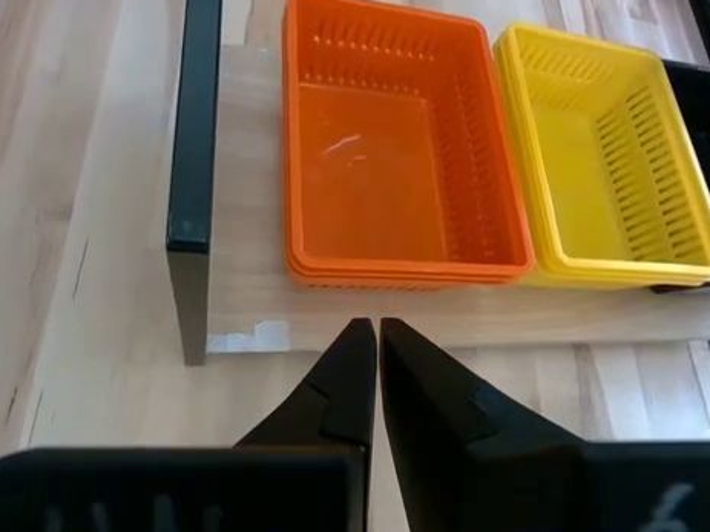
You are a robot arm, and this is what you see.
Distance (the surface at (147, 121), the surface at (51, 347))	155 mm
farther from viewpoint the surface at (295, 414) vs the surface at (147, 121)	The surface at (147, 121)
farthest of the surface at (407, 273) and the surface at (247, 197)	The surface at (247, 197)
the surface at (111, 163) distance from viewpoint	308 mm
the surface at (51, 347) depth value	263 mm
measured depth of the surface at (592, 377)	356 mm
